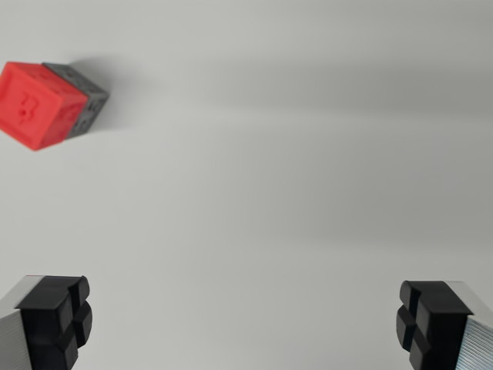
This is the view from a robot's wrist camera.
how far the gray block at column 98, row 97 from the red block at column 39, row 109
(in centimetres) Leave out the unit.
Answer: 7.6
